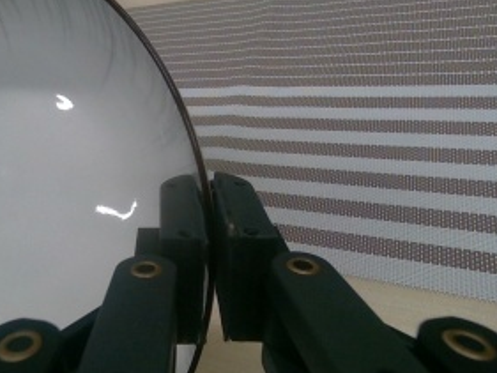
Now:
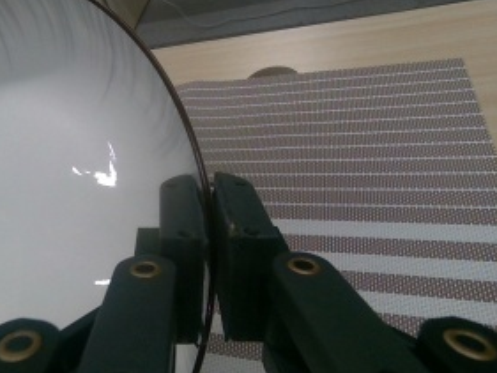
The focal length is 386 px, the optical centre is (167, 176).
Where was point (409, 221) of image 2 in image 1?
[488, 84]
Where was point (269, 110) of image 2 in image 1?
[353, 6]
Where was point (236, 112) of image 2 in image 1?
[319, 9]
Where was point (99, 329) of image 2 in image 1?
on the gripper
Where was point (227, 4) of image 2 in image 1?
out of view
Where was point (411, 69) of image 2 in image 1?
out of view
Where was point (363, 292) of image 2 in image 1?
[439, 135]
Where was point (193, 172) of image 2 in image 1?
on the gripper
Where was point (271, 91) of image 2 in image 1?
out of view
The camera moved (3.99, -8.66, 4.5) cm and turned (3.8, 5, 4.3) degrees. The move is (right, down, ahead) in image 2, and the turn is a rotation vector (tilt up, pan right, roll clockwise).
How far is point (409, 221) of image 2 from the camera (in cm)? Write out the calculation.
Match in image 1: (488, 84)
Lens distortion: small
Corrected for the turn = (488, 84) rotated by (-3.8, -5, -4.3) degrees = (425, 95)
Disparity in y = 95 - 221 = -126 px
Pixels from centre = 95 - 176 = -81 px
Depth = (focal length * move down - pixels from centre * move ahead) / disparity = (386 * (-8.66) - (-81) * 4.5) / (-126) = (-3342.76 - (-364.5)) / (-126) = -2978.26 / (-126) = 23.6 cm
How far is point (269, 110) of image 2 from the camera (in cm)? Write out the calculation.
Match in image 1: (353, 6)
Lens distortion: small
Corrected for the turn = (353, 6) rotated by (-3.8, -5, -4.3) degrees = (297, 30)
Disparity in y = 30 - 110 = -80 px
Pixels from centre = 30 - 176 = -146 px
Depth = (focal length * move down - pixels from centre * move ahead) / disparity = (386 * (-8.66) - (-146) * 4.5) / (-80) = (-3342.76 - (-657)) / (-80) = -2685.76 / (-80) = 33.6 cm
